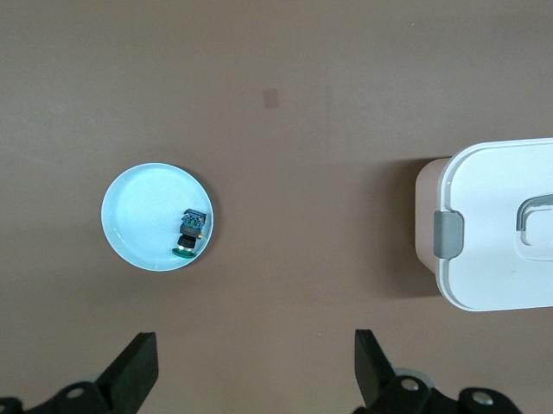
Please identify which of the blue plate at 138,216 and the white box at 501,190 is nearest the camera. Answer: white box
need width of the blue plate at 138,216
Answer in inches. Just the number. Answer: 7.3
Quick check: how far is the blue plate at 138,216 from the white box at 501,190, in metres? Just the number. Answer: 0.552
